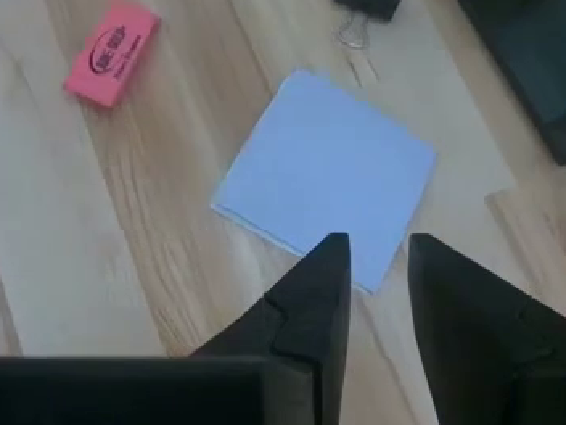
(1) Looking at the picture, what's the actual width of the pink eraser in meters?
Solution: 0.021 m.
